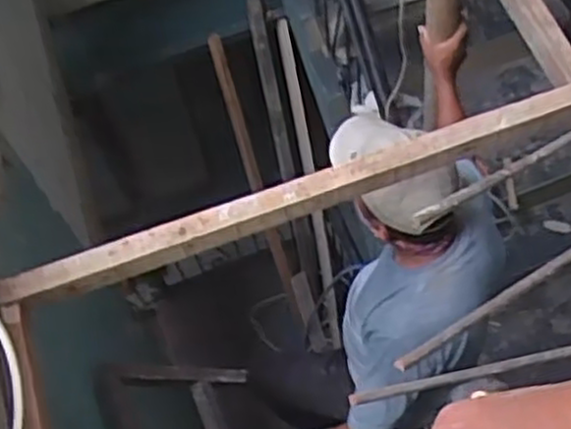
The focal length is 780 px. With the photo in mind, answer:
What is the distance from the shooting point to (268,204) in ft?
3.76

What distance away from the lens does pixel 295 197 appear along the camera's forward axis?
1.15 metres

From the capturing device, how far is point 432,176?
4.114 feet

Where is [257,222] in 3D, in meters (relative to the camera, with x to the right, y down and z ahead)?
(-0.038, 0.015, 1.166)

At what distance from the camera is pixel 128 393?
5.170 feet

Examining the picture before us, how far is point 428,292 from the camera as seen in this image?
1386mm

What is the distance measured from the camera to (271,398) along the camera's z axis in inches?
71.65

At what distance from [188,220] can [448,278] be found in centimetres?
52.6

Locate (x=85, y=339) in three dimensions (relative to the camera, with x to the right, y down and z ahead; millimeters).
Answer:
(-550, 353, 2202)

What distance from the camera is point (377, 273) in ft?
5.19

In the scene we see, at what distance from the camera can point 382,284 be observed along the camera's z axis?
151.9cm

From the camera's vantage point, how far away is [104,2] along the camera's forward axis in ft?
9.29

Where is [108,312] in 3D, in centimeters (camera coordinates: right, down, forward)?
(-49.8, 28.4, 226.2)
